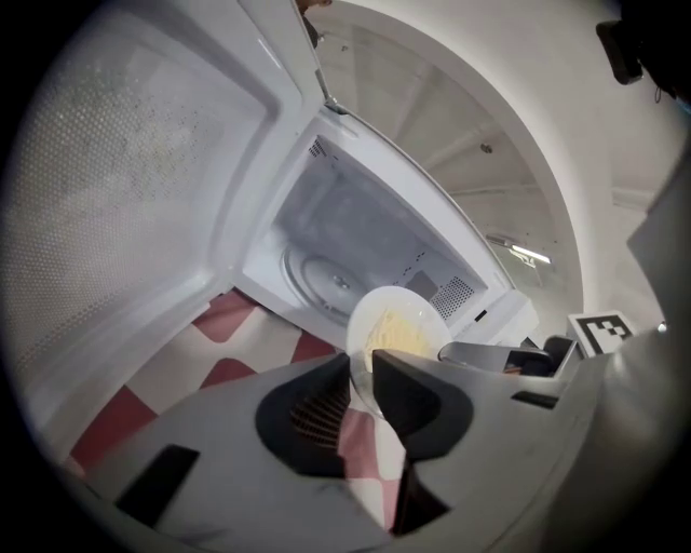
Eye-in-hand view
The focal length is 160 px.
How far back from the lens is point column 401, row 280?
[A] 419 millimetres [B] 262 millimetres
[A] 419 millimetres
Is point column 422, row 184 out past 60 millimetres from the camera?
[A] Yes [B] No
[A] Yes
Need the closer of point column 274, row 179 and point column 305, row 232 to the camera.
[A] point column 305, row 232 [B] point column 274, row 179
[B] point column 274, row 179
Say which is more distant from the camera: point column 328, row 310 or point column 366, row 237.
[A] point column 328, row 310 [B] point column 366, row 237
[B] point column 366, row 237
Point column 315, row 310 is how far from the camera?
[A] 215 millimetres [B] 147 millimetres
[A] 215 millimetres
